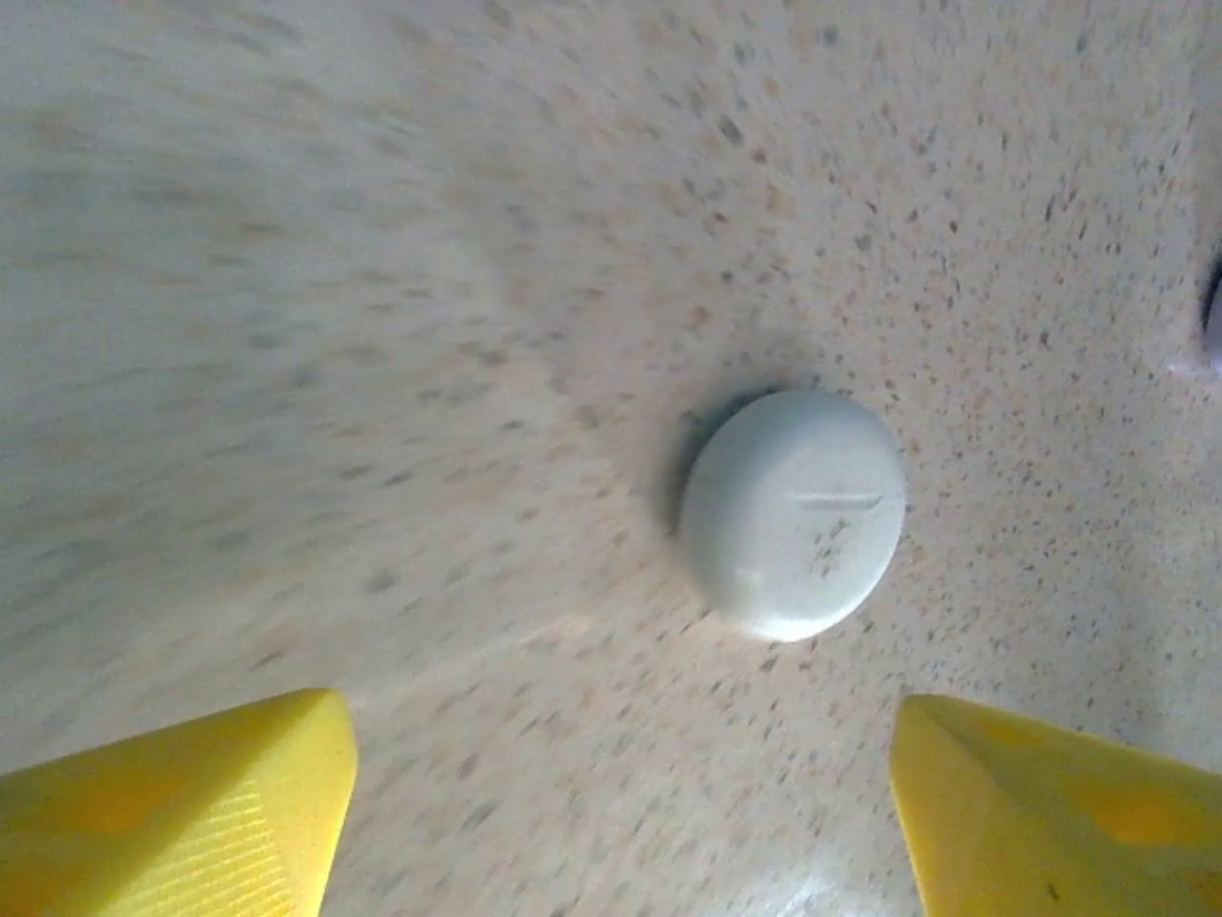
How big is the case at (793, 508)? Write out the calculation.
Real size: about 4.8 cm
Edge pixels: (724, 613), (862, 405)
Size in the image = sqrt((862 - 724)^2 + (613 - 405)^2) = 250 px
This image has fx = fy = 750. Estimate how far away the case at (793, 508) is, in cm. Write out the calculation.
Distance from the camera = focal length * real size / size in the image = 750 * 4.8 / 250 = 14.4 cm
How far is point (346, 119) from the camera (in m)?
0.102
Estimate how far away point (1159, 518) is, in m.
0.247
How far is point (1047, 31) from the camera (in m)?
0.164
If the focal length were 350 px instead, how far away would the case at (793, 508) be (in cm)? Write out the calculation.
Distance from the camera = focal length * real size / size in the image = 350 * 4.8 / 250 = 6.7 cm
